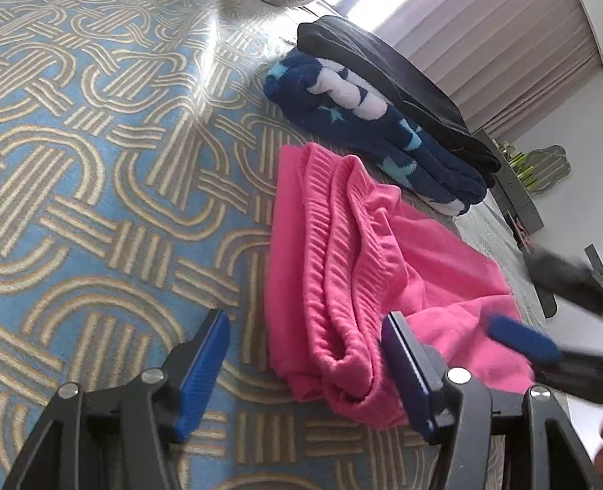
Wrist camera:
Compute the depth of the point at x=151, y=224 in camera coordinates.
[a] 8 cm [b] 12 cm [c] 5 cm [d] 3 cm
[b] 12 cm
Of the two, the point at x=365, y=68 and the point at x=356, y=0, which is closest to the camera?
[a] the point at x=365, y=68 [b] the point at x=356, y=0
[a] the point at x=365, y=68
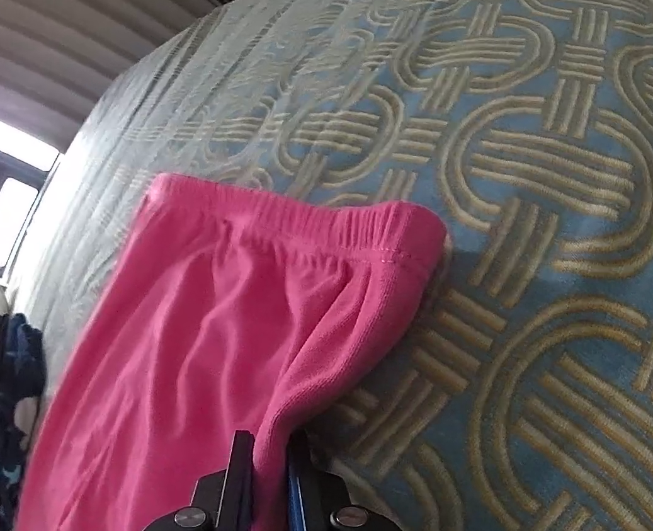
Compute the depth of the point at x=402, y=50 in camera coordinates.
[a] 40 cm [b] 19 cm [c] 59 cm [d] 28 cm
[b] 19 cm
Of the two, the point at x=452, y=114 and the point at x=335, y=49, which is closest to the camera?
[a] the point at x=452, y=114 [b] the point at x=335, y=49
[a] the point at x=452, y=114
